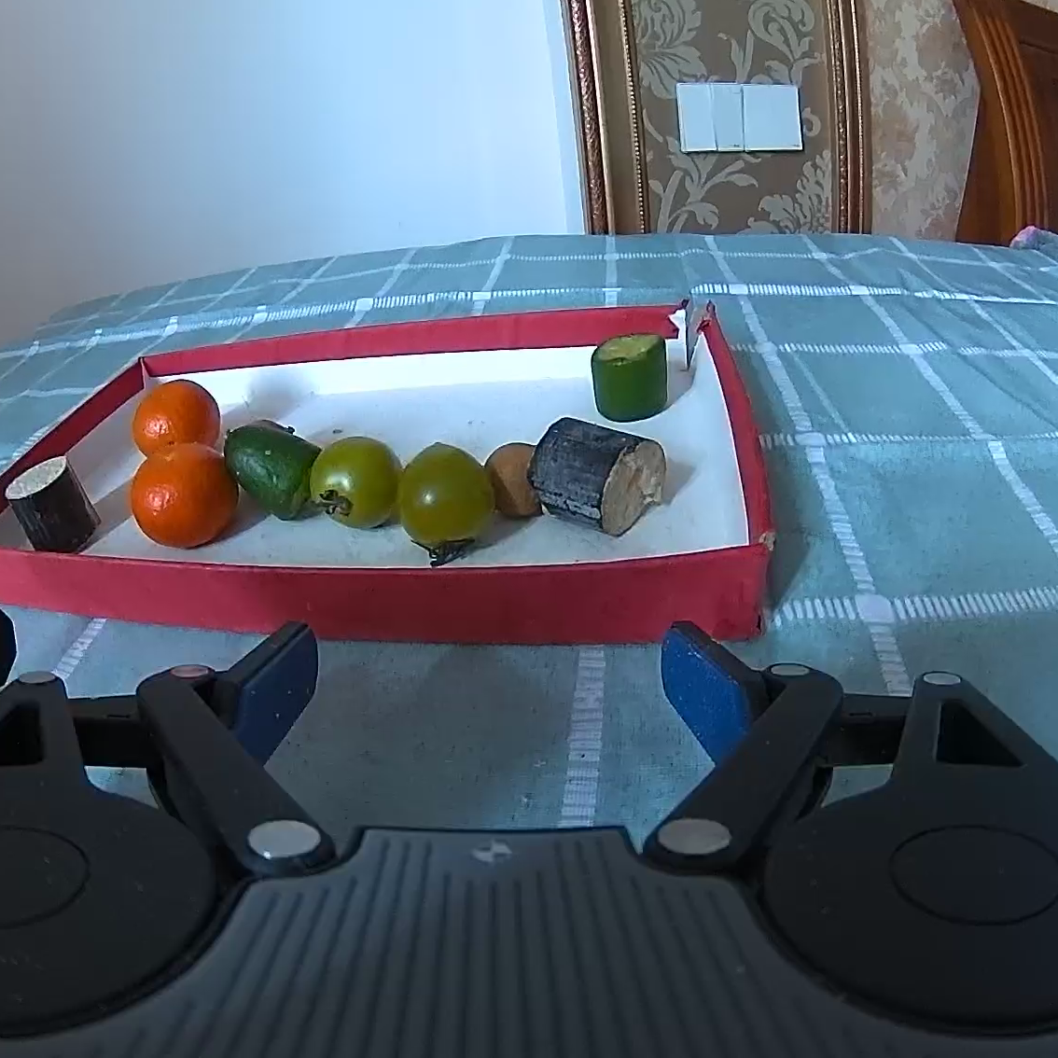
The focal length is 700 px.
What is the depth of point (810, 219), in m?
0.837
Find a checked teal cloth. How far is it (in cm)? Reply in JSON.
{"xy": [987, 504], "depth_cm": 22.3}
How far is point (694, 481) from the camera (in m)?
0.257
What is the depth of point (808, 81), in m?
0.745
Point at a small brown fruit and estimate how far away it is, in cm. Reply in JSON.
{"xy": [515, 499], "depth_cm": 24.4}
